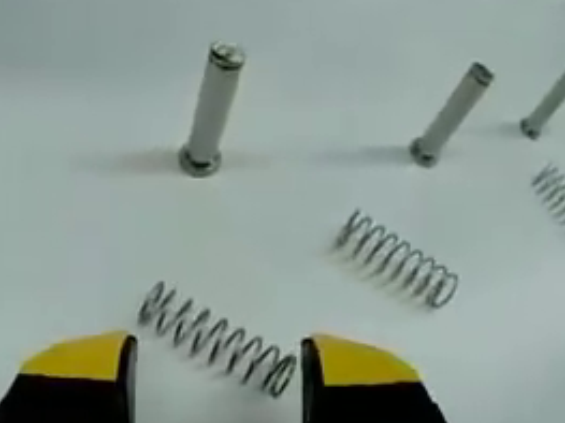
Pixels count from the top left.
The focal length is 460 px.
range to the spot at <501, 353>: 0.177 meters
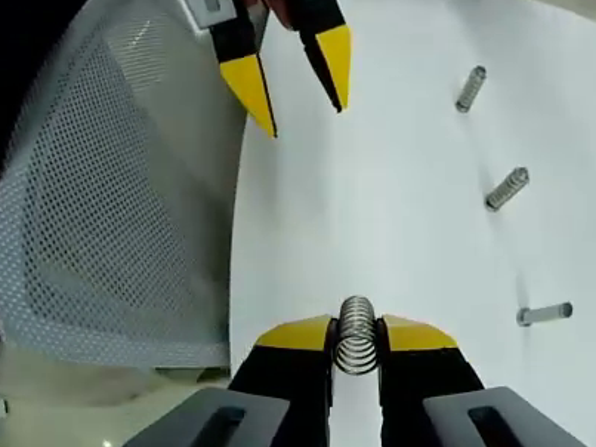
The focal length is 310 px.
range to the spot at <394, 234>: 0.242 meters
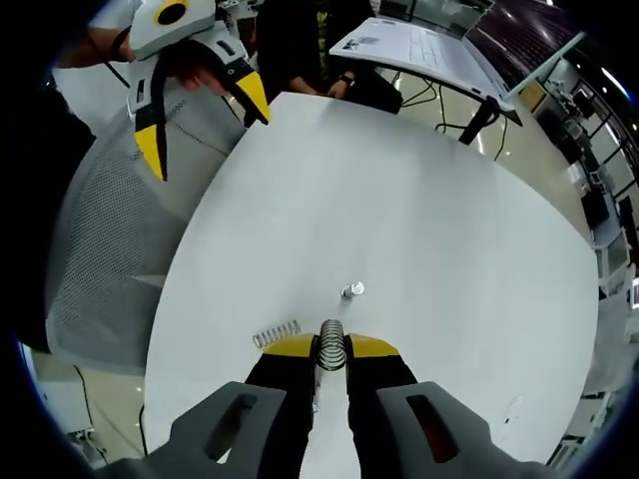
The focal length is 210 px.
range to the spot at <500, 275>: 0.239 meters
